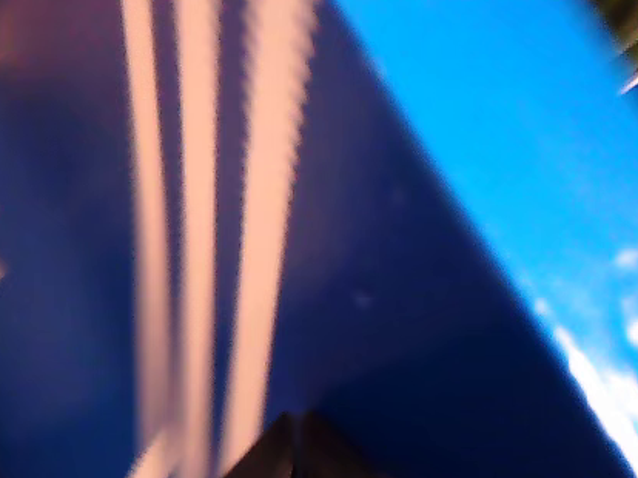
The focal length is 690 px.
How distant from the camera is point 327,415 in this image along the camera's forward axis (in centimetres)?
12.4

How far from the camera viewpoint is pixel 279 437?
117 mm

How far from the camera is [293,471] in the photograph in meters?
0.109

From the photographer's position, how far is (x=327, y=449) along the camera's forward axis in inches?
4.37
